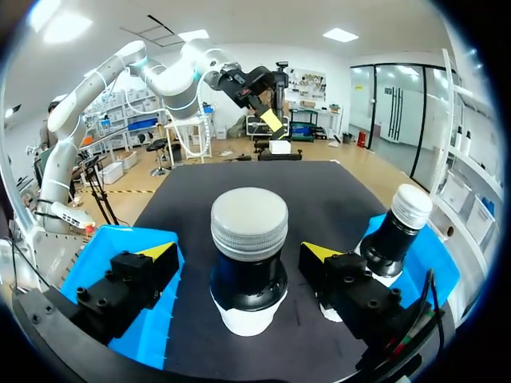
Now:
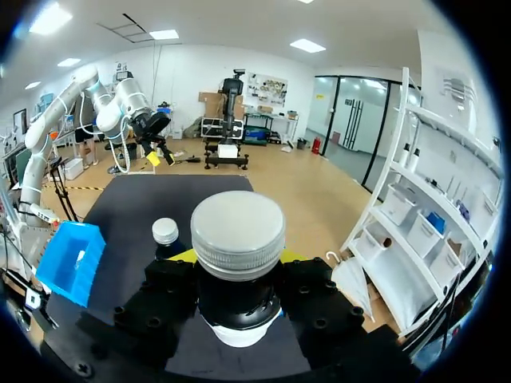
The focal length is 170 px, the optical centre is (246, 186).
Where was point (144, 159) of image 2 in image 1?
[191, 160]
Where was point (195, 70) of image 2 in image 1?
hidden
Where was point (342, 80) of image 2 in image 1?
[377, 68]
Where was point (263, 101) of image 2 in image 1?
[305, 96]
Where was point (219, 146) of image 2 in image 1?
[271, 142]
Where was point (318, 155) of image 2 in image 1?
[364, 149]
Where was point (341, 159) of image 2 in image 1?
[386, 152]
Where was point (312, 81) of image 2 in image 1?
[349, 73]
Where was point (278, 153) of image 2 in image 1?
[325, 148]
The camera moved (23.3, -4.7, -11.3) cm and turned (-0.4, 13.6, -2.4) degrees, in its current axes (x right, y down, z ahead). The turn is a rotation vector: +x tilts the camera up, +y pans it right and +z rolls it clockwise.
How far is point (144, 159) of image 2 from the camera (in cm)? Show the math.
Same point in image 1: (191, 160)
Lens distortion: too large to triangulate
Depth ≈ 255.0 cm
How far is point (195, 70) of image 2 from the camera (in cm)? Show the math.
Same point in image 1: hidden, so can't triangulate
Depth ≈ 331.7 cm
